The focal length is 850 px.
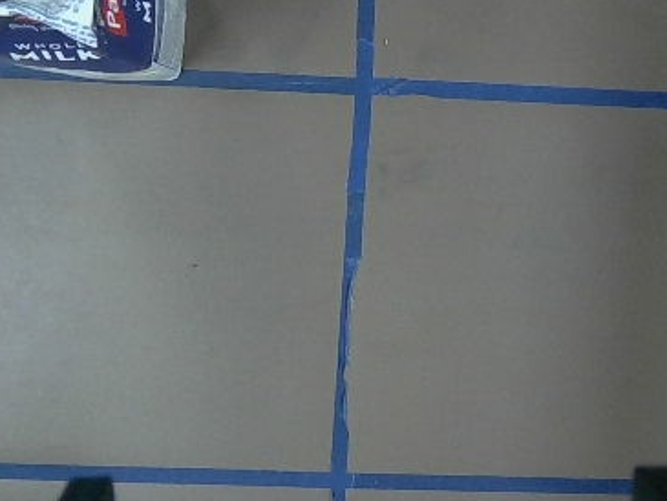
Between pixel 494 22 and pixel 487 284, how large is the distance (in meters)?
0.16

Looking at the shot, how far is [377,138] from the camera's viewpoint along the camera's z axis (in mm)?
501

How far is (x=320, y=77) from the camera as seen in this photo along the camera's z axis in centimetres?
49.2

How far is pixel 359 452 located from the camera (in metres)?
0.54

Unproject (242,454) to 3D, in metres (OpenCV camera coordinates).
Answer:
(-0.056, 0.124, 0.530)

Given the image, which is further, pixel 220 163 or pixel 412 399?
pixel 412 399

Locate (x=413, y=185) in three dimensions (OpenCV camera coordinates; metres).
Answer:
(0.048, -0.039, 0.508)

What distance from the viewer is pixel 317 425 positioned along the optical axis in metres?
0.53

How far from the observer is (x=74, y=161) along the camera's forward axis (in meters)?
0.49

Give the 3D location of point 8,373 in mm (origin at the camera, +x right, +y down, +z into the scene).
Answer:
(-194, 74, 509)

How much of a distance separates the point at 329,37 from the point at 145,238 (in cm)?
16.1

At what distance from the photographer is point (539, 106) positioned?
506 millimetres

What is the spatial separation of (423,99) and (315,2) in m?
0.09

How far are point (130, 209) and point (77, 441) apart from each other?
146mm

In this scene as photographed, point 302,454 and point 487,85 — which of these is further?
point 302,454

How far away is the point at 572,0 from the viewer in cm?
49.6

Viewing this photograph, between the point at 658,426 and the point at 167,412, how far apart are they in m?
0.31

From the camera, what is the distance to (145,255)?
0.50 metres

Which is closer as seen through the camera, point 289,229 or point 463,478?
point 289,229

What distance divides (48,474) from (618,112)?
407mm

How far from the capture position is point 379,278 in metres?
0.52
